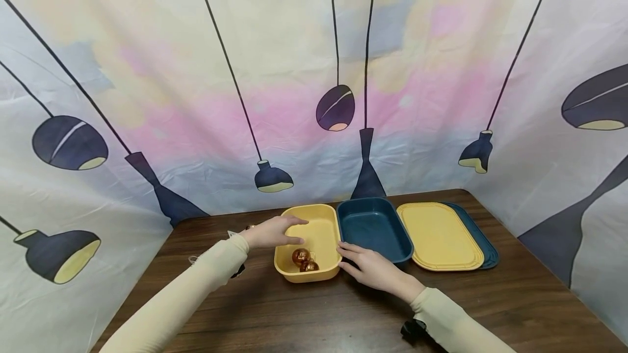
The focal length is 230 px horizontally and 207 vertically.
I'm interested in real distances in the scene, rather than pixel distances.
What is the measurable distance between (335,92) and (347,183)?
317 mm

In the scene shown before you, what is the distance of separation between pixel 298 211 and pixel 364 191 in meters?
0.238

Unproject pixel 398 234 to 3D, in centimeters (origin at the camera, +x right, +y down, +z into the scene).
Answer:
(21.0, 17.6, 62.7)

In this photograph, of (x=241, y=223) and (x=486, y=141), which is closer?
(x=486, y=141)

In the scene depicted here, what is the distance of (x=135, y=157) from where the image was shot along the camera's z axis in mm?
577

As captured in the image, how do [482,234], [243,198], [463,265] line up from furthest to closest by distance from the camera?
[243,198] → [482,234] → [463,265]

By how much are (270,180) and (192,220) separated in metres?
0.365

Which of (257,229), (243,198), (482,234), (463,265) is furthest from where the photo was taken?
(243,198)

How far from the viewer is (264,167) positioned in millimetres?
658

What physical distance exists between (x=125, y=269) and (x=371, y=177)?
0.716 meters

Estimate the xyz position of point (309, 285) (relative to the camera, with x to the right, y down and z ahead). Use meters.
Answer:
(-0.029, 0.289, 0.551)

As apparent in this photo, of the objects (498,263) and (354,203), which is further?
(354,203)

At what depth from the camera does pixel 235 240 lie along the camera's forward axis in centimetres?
43.7

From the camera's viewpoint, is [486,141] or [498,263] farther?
[486,141]

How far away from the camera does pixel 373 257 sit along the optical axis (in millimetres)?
476

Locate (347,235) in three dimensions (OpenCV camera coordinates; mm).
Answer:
(75, 193, 676)

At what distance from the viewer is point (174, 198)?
27.70 inches

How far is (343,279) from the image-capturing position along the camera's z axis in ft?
1.800

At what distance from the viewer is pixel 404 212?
0.690 m

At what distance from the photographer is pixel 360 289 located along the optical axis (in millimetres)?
518

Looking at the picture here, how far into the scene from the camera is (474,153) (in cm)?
66.6

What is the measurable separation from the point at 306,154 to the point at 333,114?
14.3cm

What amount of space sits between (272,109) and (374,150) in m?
0.314
